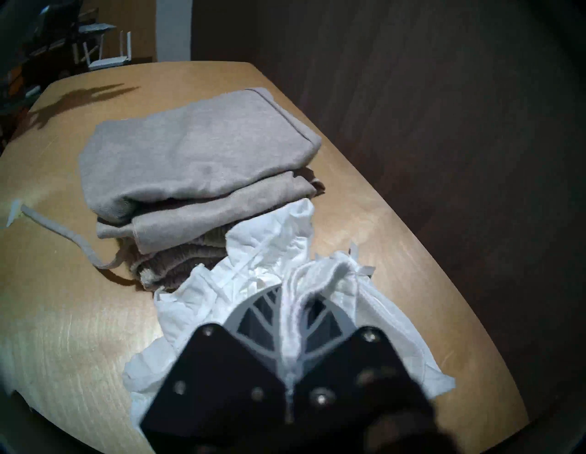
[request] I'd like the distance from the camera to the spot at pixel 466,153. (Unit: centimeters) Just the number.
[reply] 23.7
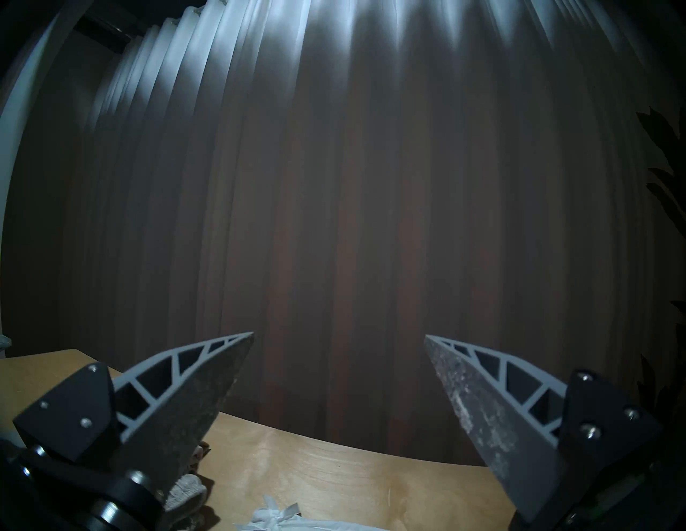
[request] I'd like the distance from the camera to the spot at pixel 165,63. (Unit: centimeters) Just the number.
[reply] 132.7
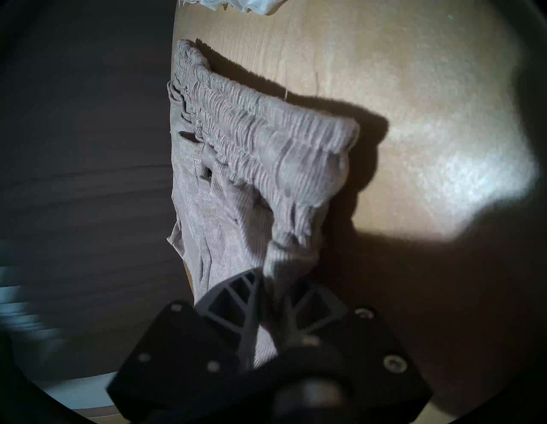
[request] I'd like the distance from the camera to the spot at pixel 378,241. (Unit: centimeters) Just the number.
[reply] 7.5
